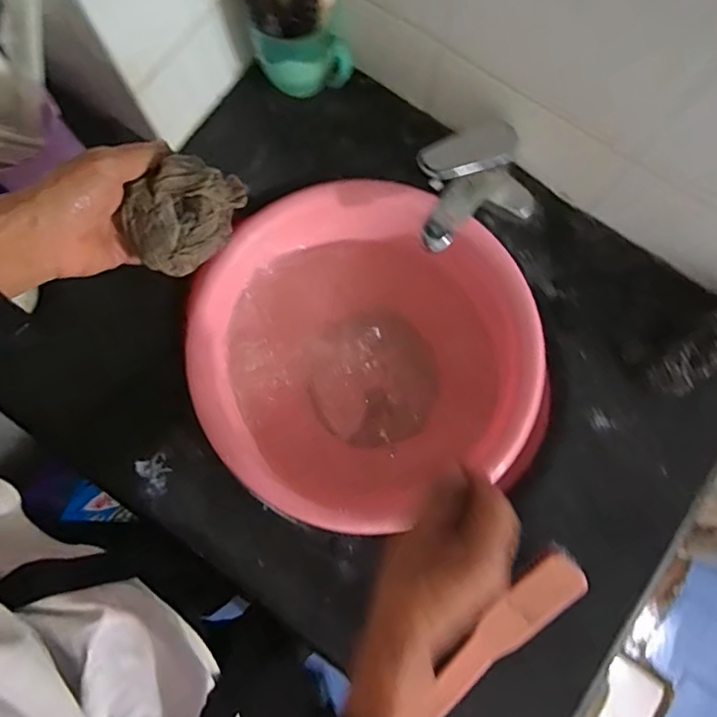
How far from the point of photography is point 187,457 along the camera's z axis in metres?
0.531

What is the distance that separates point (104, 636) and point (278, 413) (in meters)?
0.285

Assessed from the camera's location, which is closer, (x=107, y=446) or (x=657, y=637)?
(x=107, y=446)

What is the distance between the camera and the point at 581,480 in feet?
1.729

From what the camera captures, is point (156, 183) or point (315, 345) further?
point (315, 345)

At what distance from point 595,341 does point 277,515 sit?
36.6 centimetres

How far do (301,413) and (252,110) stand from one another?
340mm

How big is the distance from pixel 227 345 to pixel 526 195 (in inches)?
13.66

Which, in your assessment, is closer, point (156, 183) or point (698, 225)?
point (156, 183)

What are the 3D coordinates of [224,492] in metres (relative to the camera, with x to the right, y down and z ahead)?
(-0.128, 0.129, 0.528)

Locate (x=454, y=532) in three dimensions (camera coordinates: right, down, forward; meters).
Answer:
(0.067, 0.122, 0.385)

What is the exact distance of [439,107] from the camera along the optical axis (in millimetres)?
568

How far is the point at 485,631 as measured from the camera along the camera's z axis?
0.471 meters

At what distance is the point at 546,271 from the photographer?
0.577 meters

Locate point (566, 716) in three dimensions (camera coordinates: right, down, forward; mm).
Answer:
(185, 319, 490)

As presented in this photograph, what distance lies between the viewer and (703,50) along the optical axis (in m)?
0.369

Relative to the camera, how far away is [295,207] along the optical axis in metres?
0.573

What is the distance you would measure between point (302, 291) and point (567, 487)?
342 millimetres

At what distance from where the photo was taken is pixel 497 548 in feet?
1.230

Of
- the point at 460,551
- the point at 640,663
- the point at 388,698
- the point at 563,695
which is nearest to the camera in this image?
the point at 388,698

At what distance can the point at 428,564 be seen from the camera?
381mm

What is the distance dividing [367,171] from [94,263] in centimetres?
30.2

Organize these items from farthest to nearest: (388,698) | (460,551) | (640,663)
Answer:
1. (640,663)
2. (460,551)
3. (388,698)
